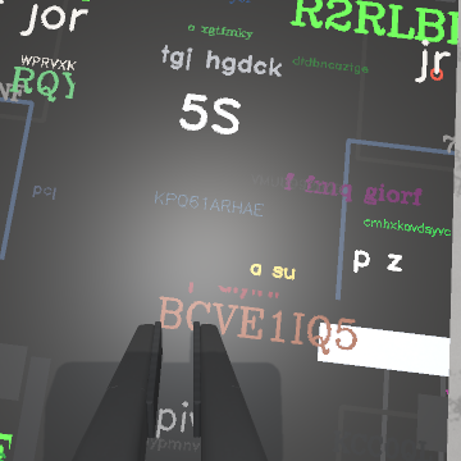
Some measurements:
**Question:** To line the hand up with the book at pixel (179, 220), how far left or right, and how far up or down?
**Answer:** 0.0 in right, 0.7 in up

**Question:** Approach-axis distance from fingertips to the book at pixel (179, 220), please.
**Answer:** approx. 1.4 in

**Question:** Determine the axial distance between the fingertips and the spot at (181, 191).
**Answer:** approx. 1.6 in

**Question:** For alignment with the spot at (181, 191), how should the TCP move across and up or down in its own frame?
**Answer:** 0.0 in right, 1.1 in up

